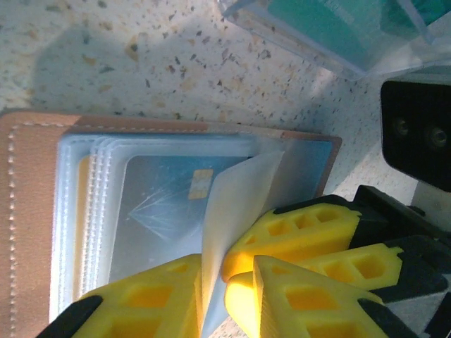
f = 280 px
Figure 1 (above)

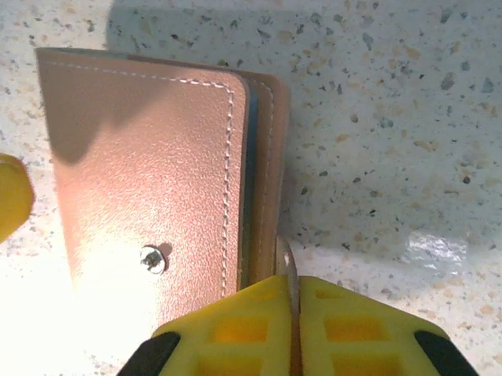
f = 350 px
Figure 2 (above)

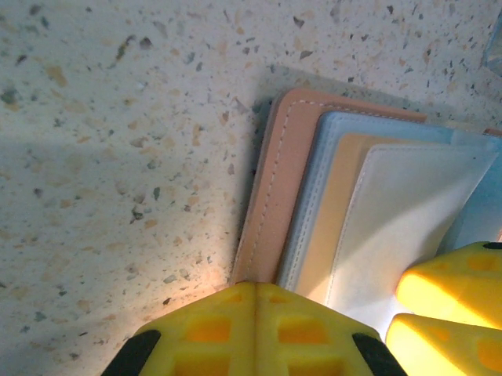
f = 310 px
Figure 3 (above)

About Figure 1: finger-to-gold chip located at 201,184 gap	3 centimetres
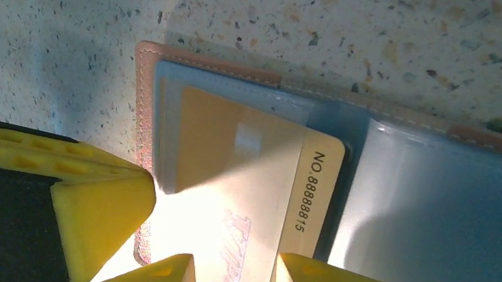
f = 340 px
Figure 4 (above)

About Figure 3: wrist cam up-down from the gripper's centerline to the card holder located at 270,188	4 centimetres up
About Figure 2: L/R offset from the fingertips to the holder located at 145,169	4 centimetres left
